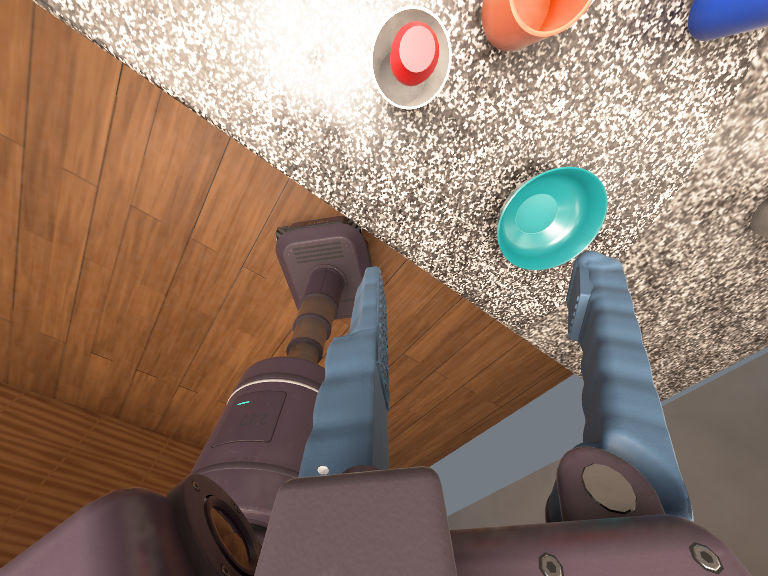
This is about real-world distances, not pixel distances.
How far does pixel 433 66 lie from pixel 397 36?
3.6cm

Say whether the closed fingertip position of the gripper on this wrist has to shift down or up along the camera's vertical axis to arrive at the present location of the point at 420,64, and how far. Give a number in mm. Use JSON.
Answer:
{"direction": "up", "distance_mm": 177}

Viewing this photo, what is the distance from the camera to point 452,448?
249.9 centimetres

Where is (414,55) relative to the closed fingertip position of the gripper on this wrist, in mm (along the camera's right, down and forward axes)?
(24, -181, 16)

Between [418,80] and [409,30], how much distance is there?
1.34 inches

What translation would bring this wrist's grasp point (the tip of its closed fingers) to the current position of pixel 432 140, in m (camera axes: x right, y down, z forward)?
(0.073, -0.222, 0.219)

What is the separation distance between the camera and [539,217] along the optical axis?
1.573 feet

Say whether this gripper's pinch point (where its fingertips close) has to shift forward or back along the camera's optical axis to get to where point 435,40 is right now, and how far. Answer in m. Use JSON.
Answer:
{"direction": "forward", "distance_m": 0.021}

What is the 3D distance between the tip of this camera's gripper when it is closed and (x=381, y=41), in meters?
0.26

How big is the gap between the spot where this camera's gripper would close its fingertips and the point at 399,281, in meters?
1.39

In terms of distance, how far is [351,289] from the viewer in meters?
1.38

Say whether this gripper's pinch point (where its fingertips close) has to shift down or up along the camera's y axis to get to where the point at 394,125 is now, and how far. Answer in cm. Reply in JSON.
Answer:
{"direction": "up", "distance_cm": 23.8}

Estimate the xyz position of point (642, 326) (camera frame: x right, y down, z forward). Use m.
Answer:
(0.570, 0.085, 0.618)

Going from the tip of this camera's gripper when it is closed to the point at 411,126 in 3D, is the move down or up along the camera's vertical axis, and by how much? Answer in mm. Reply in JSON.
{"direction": "up", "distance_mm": 237}

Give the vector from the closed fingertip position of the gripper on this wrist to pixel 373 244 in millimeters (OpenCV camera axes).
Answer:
(-55, -228, 1269)

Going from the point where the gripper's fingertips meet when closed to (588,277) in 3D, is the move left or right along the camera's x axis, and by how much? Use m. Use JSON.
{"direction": "right", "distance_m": 0.109}

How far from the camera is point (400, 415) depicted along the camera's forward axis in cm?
223.9

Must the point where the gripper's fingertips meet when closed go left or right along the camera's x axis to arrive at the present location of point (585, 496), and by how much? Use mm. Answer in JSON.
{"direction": "right", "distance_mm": 52}

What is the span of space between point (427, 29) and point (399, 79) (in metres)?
0.04

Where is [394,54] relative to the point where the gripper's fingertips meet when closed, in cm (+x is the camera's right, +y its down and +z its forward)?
(0.9, -19.0, 2.5)
